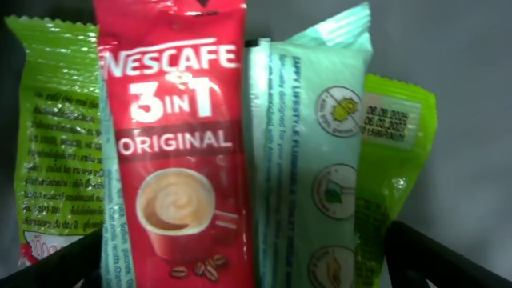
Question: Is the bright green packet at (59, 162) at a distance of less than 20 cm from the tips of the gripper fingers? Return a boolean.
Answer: True

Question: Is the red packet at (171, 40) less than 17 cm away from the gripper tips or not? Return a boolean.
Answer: True

